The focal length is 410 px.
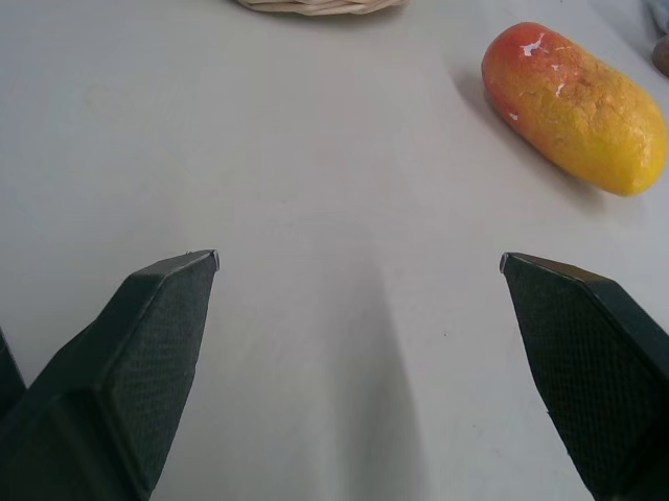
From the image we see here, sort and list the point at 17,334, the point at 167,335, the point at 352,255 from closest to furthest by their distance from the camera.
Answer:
the point at 167,335
the point at 17,334
the point at 352,255

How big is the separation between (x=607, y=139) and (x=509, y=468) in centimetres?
15.6

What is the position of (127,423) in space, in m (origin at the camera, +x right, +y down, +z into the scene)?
(-0.029, 0.025, 0.058)

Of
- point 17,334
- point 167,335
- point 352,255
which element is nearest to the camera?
point 167,335

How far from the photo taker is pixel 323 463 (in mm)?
113

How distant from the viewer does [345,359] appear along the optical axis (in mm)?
134

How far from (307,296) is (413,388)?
0.05 m

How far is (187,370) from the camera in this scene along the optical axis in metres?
0.08

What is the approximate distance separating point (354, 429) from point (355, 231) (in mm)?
76

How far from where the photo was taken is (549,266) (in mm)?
83

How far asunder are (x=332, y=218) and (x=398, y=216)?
3.0cm

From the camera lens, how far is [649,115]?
188 mm

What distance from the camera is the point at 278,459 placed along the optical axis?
0.11 meters

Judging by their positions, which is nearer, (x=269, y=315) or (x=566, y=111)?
(x=269, y=315)

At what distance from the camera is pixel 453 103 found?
0.779 ft

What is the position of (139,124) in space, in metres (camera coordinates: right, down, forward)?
(-0.077, -0.051, 0.167)

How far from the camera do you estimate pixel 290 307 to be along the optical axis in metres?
0.14

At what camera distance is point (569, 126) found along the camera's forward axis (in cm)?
19.9

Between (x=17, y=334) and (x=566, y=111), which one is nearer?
(x=17, y=334)

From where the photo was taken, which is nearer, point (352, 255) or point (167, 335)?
point (167, 335)

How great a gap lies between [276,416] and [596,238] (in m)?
0.18

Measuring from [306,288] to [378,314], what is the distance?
2.7 cm

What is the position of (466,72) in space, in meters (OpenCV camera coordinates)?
(0.087, -0.112, 0.260)
